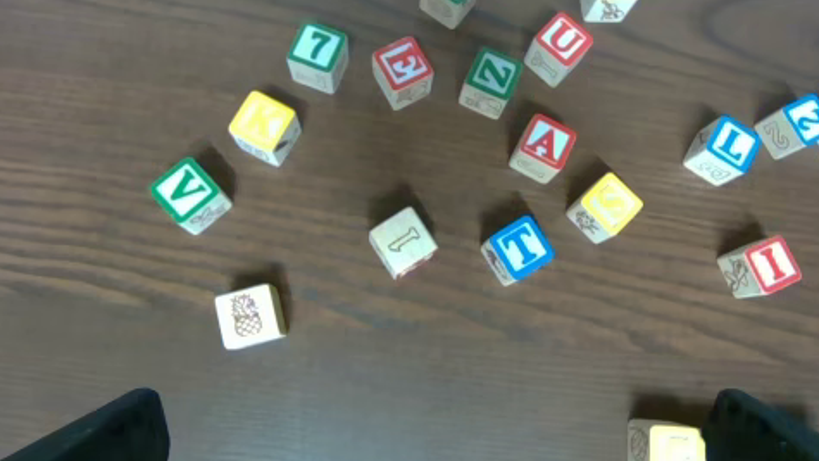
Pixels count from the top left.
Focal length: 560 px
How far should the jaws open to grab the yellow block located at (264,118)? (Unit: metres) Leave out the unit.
0.029
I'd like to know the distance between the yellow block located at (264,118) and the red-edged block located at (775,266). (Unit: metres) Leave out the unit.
0.328
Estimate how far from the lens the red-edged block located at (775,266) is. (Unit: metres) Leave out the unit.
0.348
